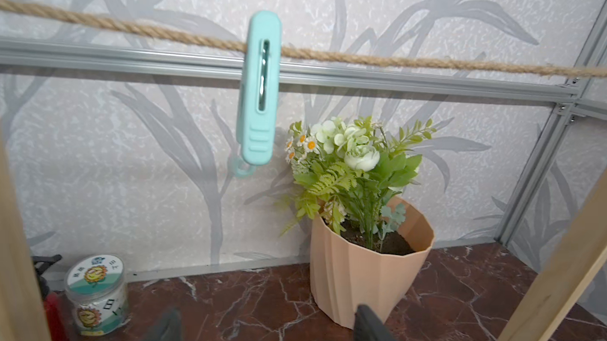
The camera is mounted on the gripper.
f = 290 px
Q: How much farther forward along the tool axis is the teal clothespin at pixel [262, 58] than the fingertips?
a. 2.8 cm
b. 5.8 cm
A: b
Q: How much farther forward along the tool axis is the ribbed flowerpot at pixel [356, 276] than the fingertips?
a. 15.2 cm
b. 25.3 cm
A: b
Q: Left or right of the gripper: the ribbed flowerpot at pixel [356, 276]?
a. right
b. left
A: a
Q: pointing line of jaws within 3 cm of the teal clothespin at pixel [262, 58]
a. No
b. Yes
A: a
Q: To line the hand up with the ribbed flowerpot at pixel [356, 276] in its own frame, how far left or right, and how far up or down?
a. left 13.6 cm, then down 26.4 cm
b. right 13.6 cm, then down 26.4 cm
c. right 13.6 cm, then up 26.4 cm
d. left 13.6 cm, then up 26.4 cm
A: b
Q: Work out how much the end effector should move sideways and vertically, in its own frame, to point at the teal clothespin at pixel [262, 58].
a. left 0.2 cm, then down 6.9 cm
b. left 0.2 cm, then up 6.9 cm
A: b
